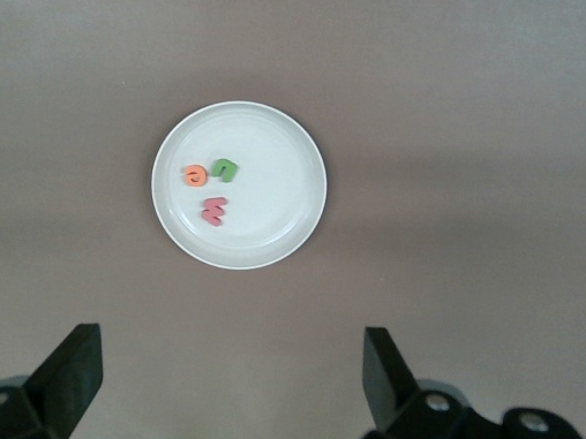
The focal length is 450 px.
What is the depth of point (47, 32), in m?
0.488
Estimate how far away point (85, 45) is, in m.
0.492
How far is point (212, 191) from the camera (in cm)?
52.7
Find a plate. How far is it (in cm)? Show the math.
Location: (267, 213)
Edges: (151, 185), (325, 185)
Size in the image = 325 - 151 = 174 px
Real size ≈ 19.8 cm
Depth = focal length × real size / size in the image = 450 × 19.8 / 174 = 51.2 cm
